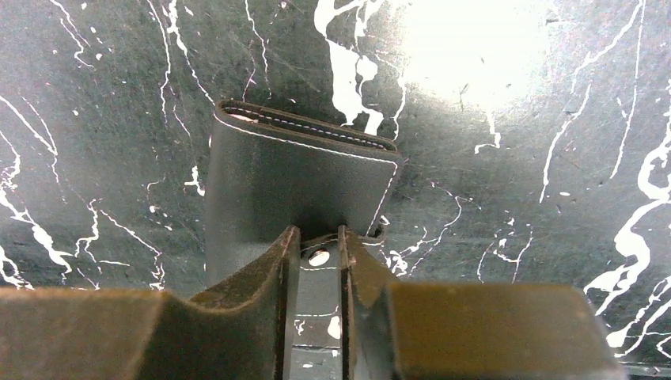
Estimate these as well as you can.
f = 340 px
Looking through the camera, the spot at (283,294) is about 92 mm away.
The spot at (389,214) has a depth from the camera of 166 mm.
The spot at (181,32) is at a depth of 122 mm.
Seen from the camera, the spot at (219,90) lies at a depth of 134 mm.
